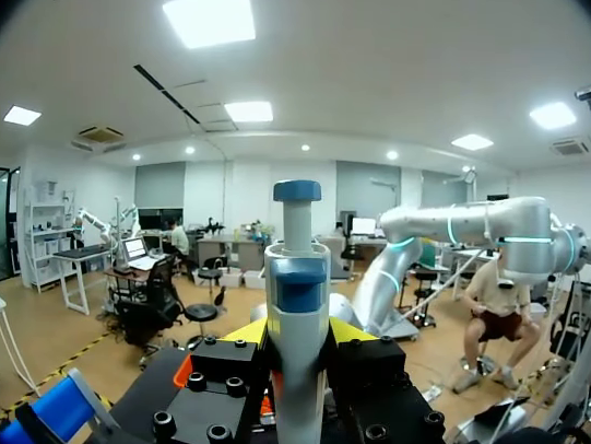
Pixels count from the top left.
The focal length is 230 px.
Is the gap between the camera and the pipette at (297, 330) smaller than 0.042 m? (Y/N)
N
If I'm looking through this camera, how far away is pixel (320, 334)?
About 0.11 m
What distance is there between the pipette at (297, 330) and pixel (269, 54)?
About 2.19 m
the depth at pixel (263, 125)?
About 3.47 m
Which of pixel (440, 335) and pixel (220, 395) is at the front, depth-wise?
Pixel (220, 395)
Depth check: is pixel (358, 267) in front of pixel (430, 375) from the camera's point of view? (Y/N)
N
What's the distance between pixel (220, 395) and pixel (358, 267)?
About 5.18 m
